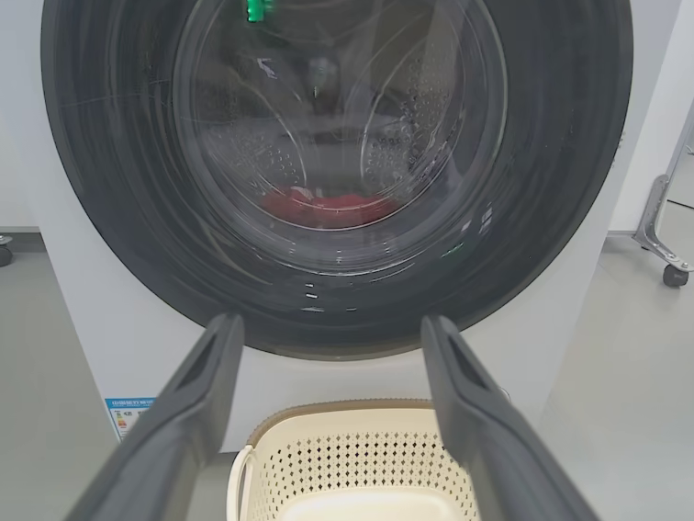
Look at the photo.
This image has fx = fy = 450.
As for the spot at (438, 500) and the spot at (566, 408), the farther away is the spot at (566, 408).
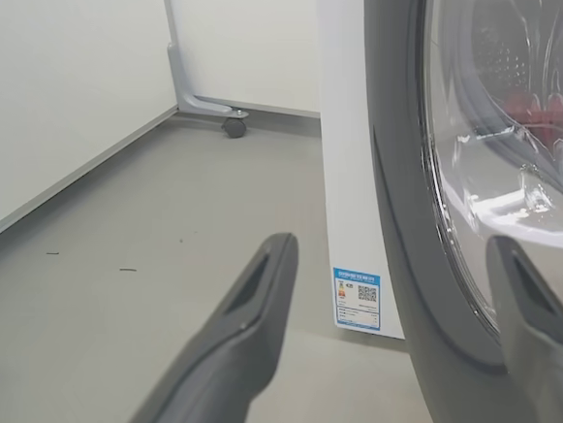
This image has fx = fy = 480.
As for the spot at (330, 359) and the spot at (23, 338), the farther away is the spot at (23, 338).
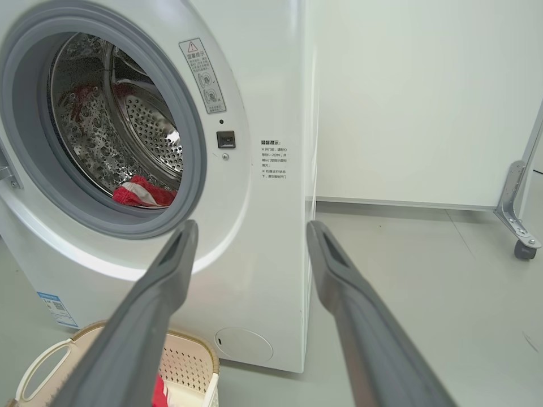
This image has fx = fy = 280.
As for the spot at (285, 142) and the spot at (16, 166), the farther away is the spot at (16, 166).
